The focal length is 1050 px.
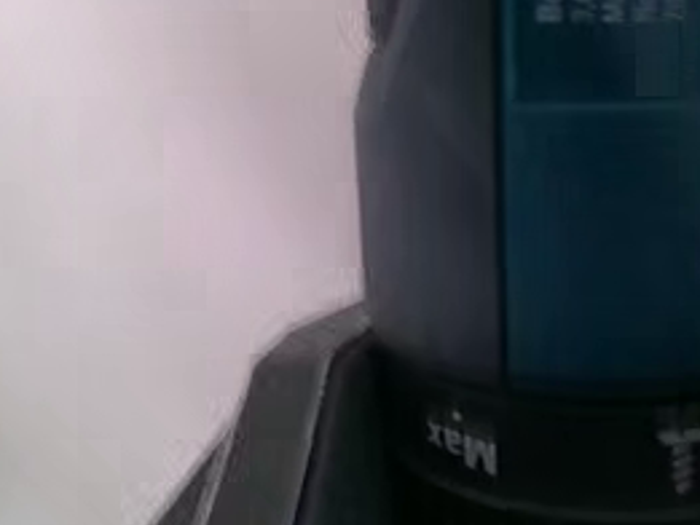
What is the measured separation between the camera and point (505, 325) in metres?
0.070

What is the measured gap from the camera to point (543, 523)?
75mm

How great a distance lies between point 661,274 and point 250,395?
31 millimetres

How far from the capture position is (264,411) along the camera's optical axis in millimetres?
76

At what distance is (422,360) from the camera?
76mm

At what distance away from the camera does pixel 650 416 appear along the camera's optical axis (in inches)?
2.74

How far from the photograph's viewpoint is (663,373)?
0.224ft

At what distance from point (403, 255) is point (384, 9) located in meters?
0.017

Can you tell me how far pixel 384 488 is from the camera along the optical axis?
3.32 inches

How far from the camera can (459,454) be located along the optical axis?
76mm

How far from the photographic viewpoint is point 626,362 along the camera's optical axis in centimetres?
6.8

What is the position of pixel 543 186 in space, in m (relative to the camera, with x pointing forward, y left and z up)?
(0.066, -0.012, 0.005)

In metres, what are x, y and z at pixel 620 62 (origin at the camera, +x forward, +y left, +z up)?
(0.063, -0.017, 0.012)

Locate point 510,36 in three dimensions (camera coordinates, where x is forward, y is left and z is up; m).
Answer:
(0.064, -0.010, 0.014)
